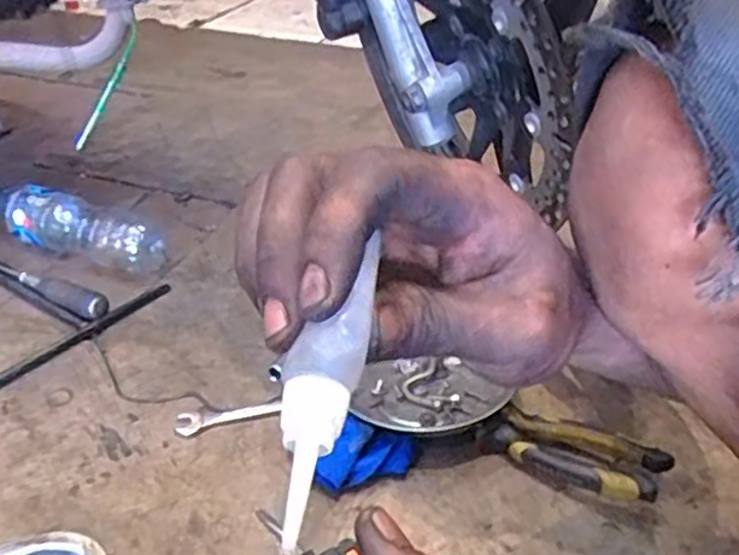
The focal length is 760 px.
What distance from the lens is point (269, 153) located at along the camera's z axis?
1105 mm

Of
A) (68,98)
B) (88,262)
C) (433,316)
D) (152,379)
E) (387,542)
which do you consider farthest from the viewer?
(68,98)

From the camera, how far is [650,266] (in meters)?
0.208

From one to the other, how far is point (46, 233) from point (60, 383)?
23.5 cm

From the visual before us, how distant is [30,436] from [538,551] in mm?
395

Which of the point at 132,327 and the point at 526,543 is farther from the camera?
the point at 132,327

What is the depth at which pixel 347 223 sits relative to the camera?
187mm

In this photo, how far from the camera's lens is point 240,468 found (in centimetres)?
56.8

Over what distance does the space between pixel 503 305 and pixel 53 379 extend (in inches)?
20.90

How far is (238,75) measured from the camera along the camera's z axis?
1386mm

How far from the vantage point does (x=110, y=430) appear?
59.4 centimetres

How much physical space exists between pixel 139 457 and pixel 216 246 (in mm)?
321

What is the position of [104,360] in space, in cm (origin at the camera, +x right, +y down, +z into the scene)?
(-23.7, 7.4, 66.8)

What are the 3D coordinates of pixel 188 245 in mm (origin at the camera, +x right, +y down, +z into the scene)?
(-203, -36, 840)

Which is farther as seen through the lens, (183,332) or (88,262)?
(88,262)

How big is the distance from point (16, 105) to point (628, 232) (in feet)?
4.209

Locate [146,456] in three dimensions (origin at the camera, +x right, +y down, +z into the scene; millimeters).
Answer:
(-171, 137, 574)

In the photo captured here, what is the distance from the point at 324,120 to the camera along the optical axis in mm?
1206

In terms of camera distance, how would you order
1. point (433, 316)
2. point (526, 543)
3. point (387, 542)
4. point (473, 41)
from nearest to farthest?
point (387, 542)
point (433, 316)
point (526, 543)
point (473, 41)

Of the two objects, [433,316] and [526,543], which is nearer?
[433,316]

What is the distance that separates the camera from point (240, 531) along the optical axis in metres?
0.521

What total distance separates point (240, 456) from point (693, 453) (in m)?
0.355

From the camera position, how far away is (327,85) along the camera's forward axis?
4.417ft
